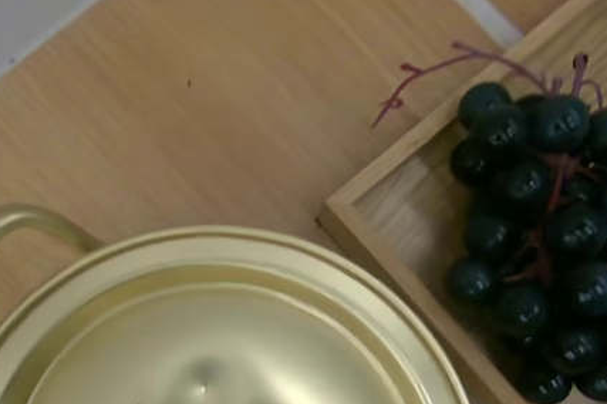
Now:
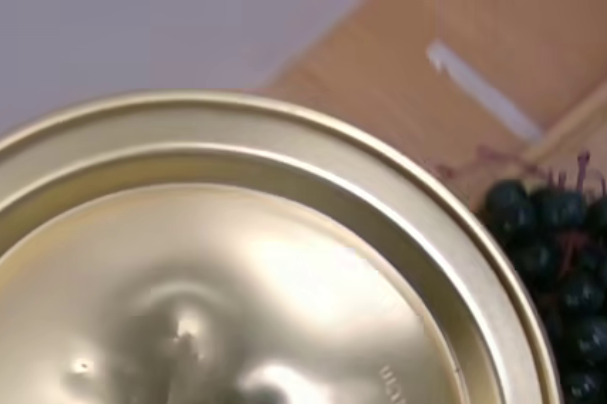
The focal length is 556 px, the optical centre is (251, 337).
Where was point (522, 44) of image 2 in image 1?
out of view
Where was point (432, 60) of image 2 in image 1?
out of view
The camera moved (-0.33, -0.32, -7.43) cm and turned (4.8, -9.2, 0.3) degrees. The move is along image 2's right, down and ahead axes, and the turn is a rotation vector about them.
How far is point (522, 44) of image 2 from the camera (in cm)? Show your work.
Match in image 1: out of view, so can't triangulate
Depth by eye ~ 33.6 cm
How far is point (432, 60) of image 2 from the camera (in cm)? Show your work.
Match in image 1: out of view, so can't triangulate
Depth by eye ~ 34.3 cm
